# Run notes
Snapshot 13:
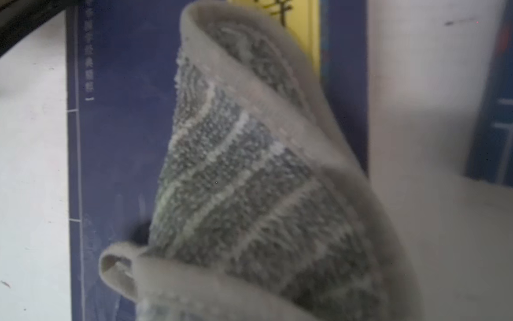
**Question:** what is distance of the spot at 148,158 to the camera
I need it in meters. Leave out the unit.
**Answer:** 0.119

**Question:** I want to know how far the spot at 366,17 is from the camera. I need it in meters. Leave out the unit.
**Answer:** 0.095

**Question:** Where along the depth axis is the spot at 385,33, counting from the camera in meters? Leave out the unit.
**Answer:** 0.096

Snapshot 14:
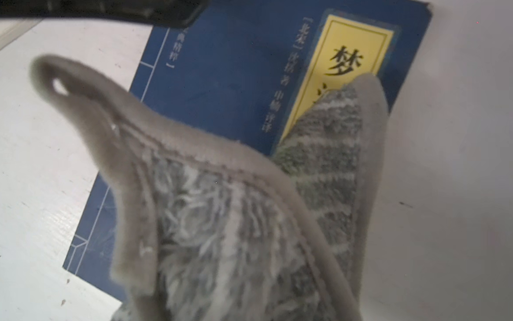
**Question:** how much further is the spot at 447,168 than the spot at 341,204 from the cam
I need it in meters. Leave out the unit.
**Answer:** 0.057

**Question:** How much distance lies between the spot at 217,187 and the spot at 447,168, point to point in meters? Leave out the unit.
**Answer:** 0.142

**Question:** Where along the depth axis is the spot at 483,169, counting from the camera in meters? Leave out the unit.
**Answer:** 0.171

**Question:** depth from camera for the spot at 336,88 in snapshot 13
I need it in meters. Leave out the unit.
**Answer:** 0.099

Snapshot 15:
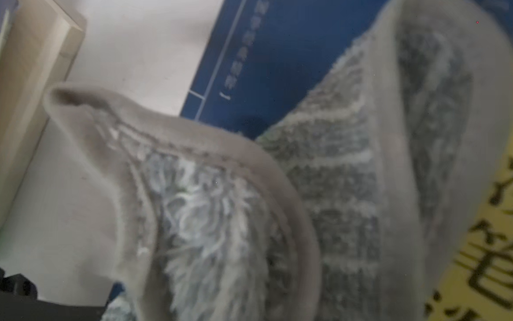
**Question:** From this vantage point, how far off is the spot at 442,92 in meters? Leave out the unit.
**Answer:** 0.084

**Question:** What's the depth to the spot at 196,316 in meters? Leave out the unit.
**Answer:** 0.061

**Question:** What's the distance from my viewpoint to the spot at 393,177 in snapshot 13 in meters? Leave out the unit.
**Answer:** 0.099

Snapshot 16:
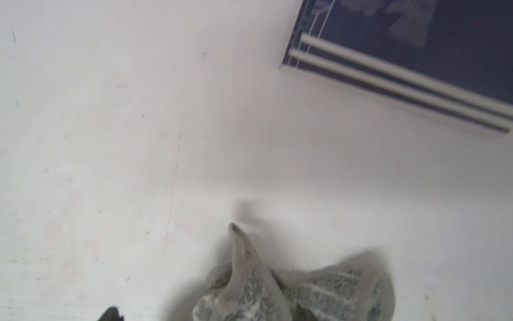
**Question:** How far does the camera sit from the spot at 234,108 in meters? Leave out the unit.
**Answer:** 0.194

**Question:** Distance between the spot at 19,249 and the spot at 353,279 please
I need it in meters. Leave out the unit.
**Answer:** 0.217

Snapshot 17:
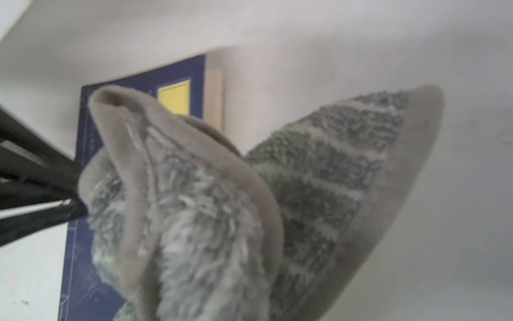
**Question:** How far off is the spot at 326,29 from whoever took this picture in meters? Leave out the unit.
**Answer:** 0.221

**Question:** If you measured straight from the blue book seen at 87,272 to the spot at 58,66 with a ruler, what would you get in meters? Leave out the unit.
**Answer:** 0.177

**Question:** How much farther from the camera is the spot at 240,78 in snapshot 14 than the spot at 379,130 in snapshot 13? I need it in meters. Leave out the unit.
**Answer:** 0.065

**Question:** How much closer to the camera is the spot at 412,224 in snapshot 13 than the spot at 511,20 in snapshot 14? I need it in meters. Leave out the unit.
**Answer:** 0.074

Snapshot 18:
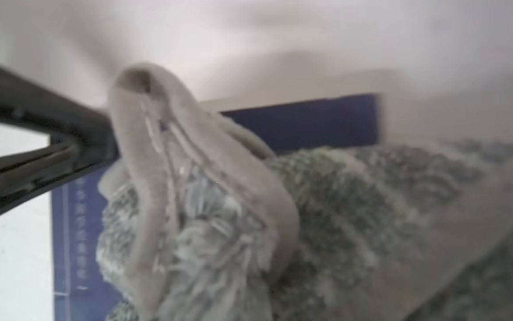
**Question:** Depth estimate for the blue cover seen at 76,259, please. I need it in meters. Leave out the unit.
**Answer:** 0.112

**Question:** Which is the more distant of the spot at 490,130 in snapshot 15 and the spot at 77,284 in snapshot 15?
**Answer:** spot at 77,284 in snapshot 15

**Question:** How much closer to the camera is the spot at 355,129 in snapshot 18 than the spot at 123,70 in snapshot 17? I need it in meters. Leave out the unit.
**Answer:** 0.151

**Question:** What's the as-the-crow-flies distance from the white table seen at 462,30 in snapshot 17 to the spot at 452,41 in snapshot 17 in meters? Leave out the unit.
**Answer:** 0.008

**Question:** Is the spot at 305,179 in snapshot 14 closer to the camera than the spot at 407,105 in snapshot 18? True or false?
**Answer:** false

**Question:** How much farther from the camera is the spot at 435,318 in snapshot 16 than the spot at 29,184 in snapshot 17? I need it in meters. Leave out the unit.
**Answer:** 0.051

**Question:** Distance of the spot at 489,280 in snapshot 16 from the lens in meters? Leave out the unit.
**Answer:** 0.199

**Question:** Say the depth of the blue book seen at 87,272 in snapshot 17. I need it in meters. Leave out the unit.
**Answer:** 0.216

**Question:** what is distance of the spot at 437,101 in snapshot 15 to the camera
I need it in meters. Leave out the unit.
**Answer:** 0.084

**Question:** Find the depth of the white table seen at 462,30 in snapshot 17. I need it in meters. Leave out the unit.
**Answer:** 0.211

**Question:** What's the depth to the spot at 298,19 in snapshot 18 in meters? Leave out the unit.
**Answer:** 0.089

